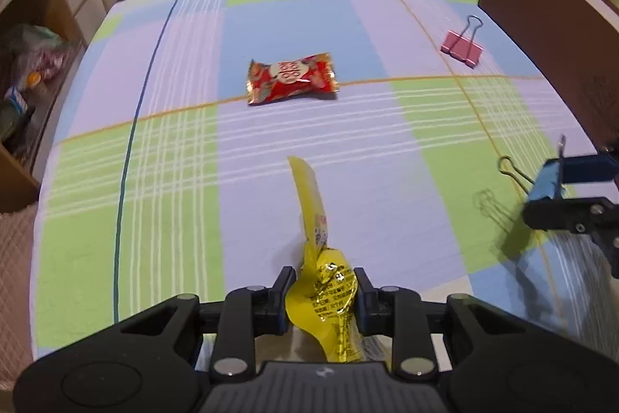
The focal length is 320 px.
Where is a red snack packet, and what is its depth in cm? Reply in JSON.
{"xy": [291, 78], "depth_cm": 23.0}
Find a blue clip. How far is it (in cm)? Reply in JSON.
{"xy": [546, 181], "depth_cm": 16.0}
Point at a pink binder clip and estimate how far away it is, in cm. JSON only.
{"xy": [461, 47], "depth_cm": 28.4}
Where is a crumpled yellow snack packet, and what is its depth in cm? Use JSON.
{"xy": [326, 292], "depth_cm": 13.5}
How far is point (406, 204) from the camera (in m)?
0.203
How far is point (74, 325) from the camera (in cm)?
14.4
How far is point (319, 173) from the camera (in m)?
0.210
